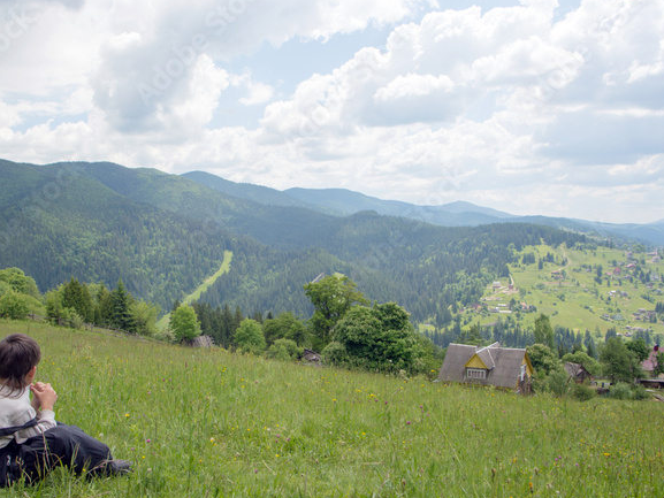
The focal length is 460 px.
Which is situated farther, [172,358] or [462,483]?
[172,358]

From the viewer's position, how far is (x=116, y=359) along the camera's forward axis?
372 inches

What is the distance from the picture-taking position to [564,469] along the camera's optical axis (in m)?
5.03

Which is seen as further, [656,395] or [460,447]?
[656,395]

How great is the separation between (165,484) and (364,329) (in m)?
32.2

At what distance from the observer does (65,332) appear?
21.7 metres

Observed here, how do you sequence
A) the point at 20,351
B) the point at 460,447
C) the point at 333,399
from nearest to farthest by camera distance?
1. the point at 20,351
2. the point at 460,447
3. the point at 333,399

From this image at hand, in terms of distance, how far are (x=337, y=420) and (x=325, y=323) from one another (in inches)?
1826

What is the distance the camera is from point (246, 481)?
407cm

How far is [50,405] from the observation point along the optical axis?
12.8ft

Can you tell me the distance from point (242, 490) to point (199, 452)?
1112 mm

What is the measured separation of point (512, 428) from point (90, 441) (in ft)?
19.9

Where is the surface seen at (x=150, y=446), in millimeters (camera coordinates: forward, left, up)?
(4554, 1974, -2152)

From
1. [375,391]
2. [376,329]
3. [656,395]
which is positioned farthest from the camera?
[656,395]

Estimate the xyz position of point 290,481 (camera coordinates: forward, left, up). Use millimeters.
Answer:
(4228, 427, -2250)

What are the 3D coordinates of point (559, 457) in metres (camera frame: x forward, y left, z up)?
(5.51, -2.54, -2.43)

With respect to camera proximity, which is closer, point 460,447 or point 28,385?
point 28,385

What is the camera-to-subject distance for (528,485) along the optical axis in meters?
4.32

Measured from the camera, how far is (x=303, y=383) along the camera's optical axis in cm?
901

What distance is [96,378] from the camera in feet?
23.4

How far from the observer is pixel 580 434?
7024 mm

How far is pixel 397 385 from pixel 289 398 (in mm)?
3684

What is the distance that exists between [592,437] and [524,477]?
2.76m
